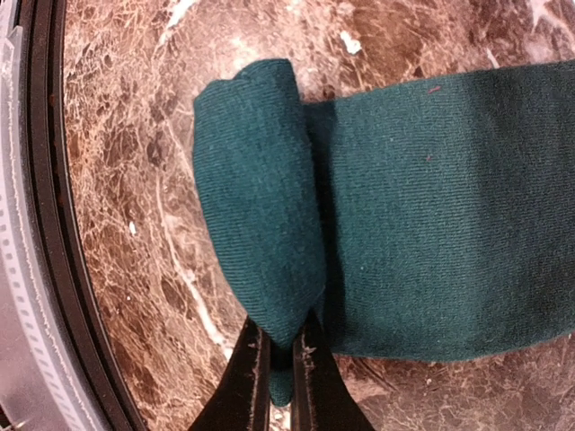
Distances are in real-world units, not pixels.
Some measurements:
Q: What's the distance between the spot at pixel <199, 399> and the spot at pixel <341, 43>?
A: That's roughly 5.9 inches.
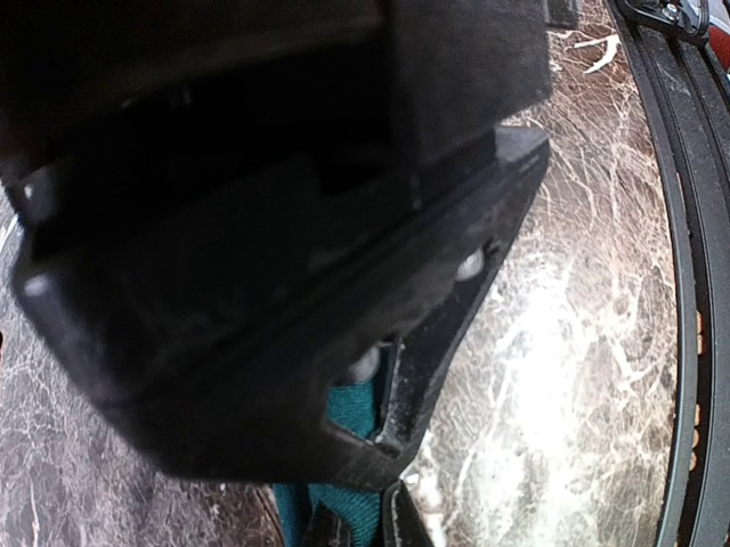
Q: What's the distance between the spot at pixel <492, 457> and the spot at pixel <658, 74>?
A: That's roughly 8.4 inches.
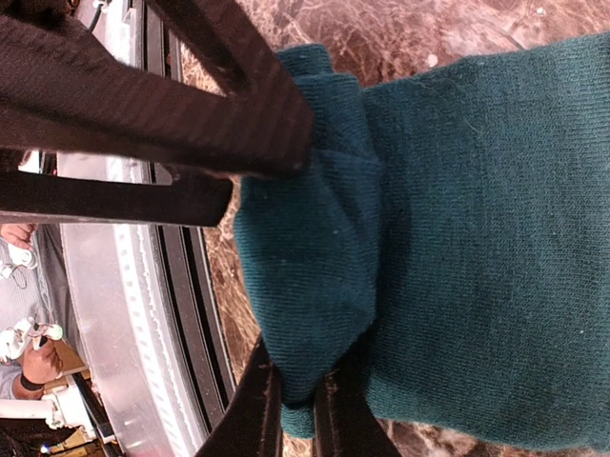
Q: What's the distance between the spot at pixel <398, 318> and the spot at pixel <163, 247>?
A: That's roughly 5.4 inches.
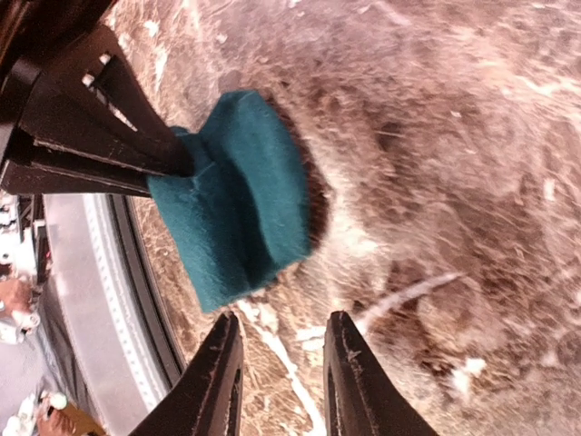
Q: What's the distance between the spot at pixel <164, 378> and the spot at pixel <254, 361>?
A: That's roughly 4.9 inches.
